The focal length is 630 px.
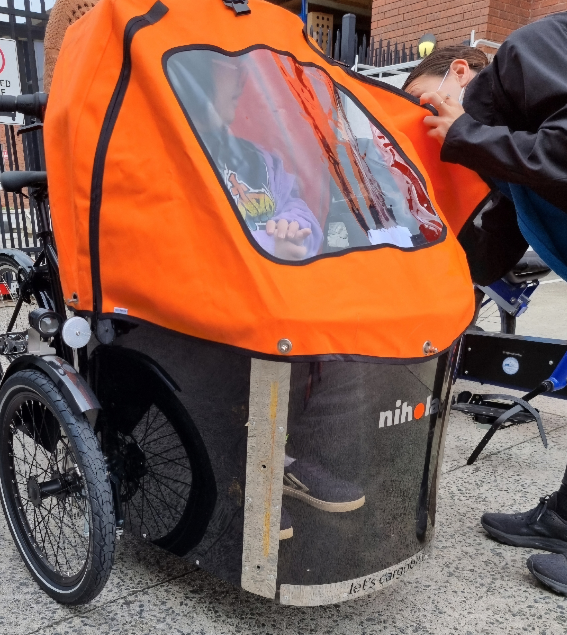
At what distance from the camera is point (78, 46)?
1.65 metres

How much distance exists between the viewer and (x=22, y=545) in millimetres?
1957

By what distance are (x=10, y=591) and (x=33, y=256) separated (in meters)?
5.33

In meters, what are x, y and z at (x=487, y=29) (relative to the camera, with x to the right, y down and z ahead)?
(2.67, -3.77, 8.26)

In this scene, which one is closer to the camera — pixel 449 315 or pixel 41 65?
pixel 449 315

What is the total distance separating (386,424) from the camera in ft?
4.96

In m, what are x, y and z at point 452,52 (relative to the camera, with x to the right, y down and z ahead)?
(0.58, -0.92, 2.18)

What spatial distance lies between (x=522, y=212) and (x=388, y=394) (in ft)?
2.65

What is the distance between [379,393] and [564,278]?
0.91 meters

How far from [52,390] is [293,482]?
72 centimetres

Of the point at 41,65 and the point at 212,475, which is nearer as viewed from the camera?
the point at 212,475

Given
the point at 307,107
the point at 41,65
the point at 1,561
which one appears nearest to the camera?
the point at 307,107

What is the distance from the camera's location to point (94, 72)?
1.56 m

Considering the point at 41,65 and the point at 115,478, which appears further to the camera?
the point at 41,65

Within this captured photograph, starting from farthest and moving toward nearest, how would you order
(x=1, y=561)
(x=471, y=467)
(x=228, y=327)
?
(x=471, y=467), (x=1, y=561), (x=228, y=327)

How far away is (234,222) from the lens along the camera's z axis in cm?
138

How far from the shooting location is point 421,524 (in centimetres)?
169

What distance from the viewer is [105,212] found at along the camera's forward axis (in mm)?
1563

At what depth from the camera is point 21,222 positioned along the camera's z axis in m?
8.31

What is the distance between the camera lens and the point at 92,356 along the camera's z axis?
179 cm

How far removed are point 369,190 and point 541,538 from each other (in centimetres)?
143

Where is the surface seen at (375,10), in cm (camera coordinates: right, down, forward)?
(144, -477, 980)

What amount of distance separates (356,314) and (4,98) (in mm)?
1578
